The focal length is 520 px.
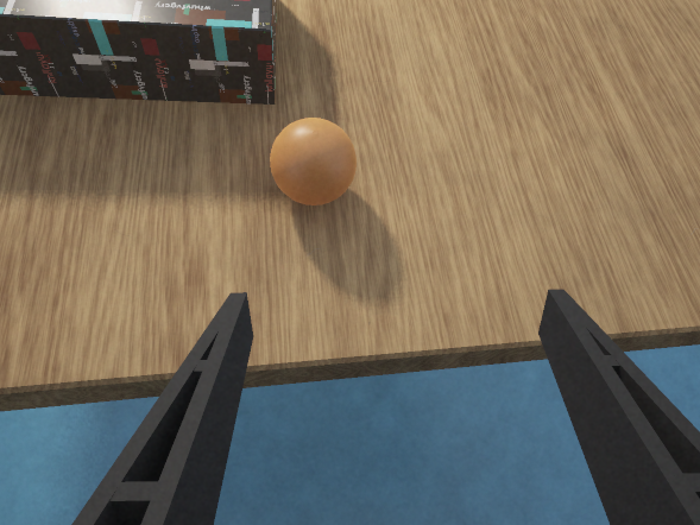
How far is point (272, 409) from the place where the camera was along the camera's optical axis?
962 mm

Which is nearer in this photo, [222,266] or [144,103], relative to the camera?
[222,266]

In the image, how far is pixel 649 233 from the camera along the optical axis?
0.285 m

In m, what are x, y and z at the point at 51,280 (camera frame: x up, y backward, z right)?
(-0.008, -0.240, -0.135)

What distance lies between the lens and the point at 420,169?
0.956 feet

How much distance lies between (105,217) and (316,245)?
0.340 ft

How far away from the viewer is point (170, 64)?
275 mm

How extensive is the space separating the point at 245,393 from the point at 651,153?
0.819 metres

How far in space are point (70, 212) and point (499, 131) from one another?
239 millimetres

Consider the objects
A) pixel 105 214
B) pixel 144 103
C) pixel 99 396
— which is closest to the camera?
pixel 99 396

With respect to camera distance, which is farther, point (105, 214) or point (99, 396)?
point (105, 214)

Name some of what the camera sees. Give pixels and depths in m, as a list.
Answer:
- box (82, 32): 0.256 m
- ball (313, 160): 0.239 m

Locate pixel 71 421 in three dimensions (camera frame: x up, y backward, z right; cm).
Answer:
(-27.5, -92.3, -48.1)

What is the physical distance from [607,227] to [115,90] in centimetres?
28.2

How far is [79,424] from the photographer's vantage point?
0.922 m

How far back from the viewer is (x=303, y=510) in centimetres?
88.8

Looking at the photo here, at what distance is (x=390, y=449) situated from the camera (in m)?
0.947

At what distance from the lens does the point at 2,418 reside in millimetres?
916
